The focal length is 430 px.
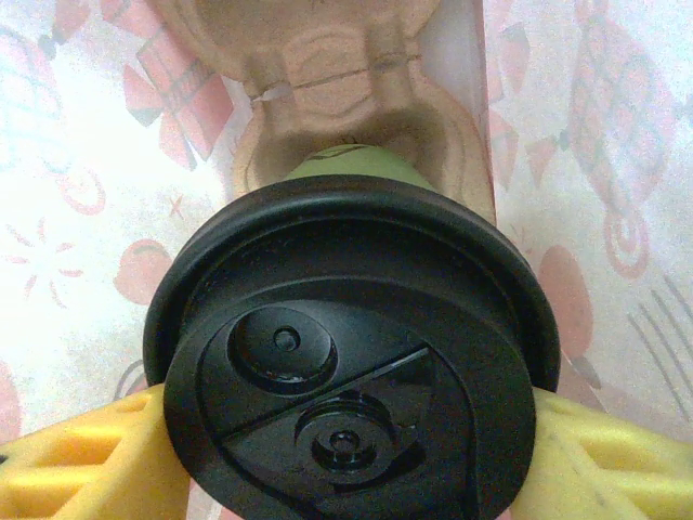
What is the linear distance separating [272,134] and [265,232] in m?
0.11

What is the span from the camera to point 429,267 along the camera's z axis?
0.07 metres

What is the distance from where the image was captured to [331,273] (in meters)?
0.06

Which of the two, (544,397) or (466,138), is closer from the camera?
(544,397)

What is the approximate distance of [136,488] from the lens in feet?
0.22

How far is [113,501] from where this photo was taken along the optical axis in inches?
2.41

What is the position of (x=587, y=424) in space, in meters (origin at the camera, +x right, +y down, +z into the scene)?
(0.043, 0.029, 0.074)

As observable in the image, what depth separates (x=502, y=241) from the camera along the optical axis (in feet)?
0.24

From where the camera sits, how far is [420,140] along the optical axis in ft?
0.56

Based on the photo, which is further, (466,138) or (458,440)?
(466,138)

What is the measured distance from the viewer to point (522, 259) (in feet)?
0.25

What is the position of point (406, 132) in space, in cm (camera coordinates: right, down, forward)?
(2.5, -5.1, 17.0)

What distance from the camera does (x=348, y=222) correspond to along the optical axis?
0.07 metres

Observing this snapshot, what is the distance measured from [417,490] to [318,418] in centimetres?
2.7

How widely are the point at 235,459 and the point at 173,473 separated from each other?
1.2cm

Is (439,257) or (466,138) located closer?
(439,257)

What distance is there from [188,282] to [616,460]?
8.1 cm

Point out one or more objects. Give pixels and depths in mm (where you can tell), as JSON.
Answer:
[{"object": "takeout coffee", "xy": [347, 367], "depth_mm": 72}, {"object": "brown pulp carrier", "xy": [325, 64]}]
